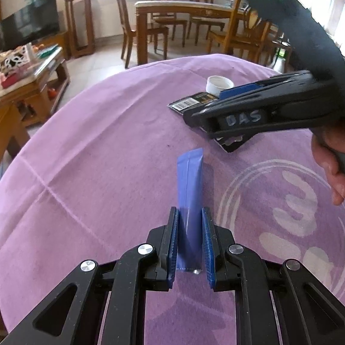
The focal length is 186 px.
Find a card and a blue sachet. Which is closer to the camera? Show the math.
Card: pixel (189, 104), depth ≈ 21.6 cm
Blue sachet: pixel (189, 180), depth ≈ 14.1 cm
Depths: 14.1 < 21.6
Answer: blue sachet
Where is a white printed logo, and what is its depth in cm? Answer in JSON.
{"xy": [291, 210], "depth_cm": 15.0}
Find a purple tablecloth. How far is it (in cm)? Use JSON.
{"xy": [90, 161], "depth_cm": 16.2}
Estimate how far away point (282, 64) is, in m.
2.443
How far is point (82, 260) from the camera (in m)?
0.111
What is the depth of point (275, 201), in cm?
15.4
